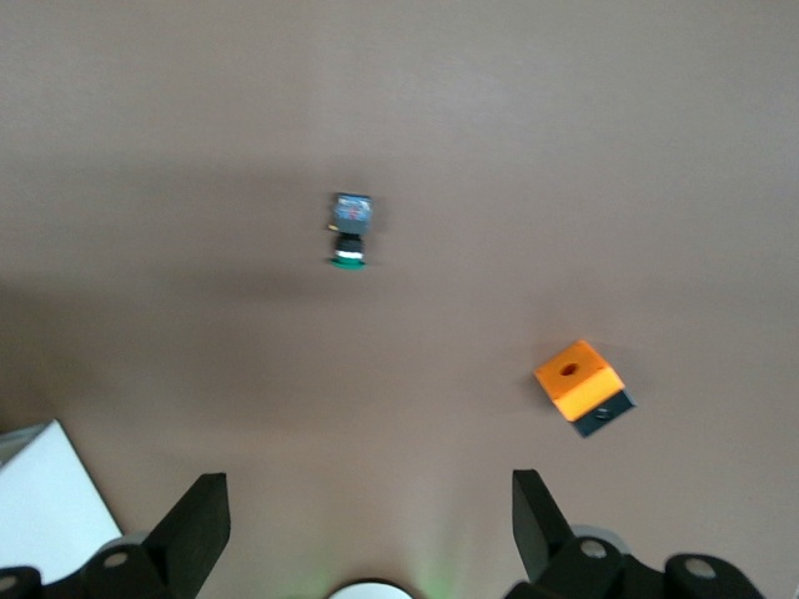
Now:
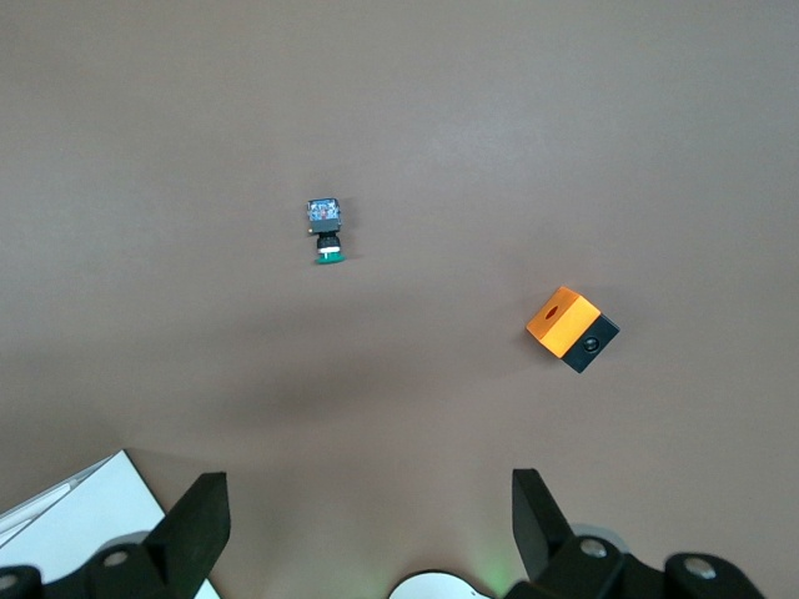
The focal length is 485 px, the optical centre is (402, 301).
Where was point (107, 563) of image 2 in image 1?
on the gripper
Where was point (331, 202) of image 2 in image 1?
[364, 201]
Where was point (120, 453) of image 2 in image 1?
[54, 425]
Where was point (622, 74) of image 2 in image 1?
[711, 135]
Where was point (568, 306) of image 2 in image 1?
[592, 372]
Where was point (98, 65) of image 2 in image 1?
out of view
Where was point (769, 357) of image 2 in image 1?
[745, 440]
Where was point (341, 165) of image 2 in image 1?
[383, 158]
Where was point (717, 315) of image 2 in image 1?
[714, 394]
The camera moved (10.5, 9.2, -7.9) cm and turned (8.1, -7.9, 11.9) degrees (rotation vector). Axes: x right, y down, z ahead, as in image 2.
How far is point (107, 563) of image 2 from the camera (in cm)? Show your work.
Same point in image 1: it moves with the camera, so can't triangulate
Estimated depth ≈ 10.2 cm
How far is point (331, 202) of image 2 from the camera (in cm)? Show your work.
Same point in image 1: (364, 201)
Lens distortion: small
With the camera's turn undone = (364, 201) rotated by (-8.1, 7.9, -11.9) degrees = (418, 274)
Shift in x = 418 − 331 = 87 px
Pixels from centre = 418 − 402 = 16 px
Depth = (focal length × move right − pixels from centre × move ahead) ÷ shift = (485 × 10.5 − 16 × (-7.9)) ÷ 87 = (5092.5 − (-126.4)) ÷ 87 = 5218.9 ÷ 87 = 60.0 cm
